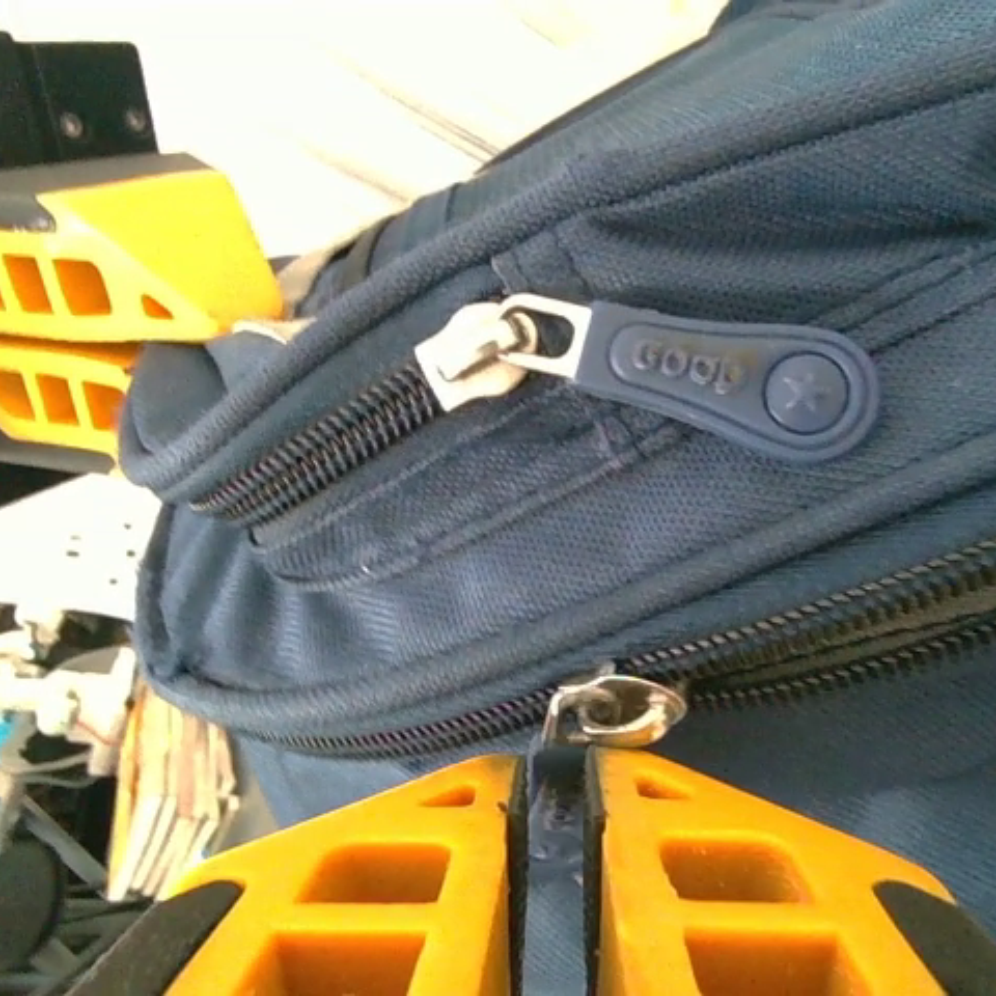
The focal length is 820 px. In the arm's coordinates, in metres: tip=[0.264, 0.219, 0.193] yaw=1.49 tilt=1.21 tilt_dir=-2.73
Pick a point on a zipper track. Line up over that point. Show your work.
Zipper track: pixel (891, 602)
Where the gripper would land: (559, 787)
Gap right in the image: about 0.028 m
Gap up in the image: about 0.021 m
Image right, in the arm's axes = (cos(yaw), sin(yaw)) = (cos(1.49), sin(1.49)) = (0.081, 0.997)
Image up, in the arm's axes = (-sin(yaw), cos(yaw)) = (-0.997, 0.081)
Move = gap right * image right + gap up * image up = 0.028 * (0.081, 0.997) + 0.021 * (-0.997, 0.081) = (-0.019, 0.030) m
Target = tip + move = (0.264, 0.219) + (-0.019, 0.030) = (0.245, 0.249) m
Distance to move = sqrt((-0.019)^2 + 0.030^2) = 0.036 m
Lined up before moving (within 0.02 m)? 0.036 >= 0.02, so no
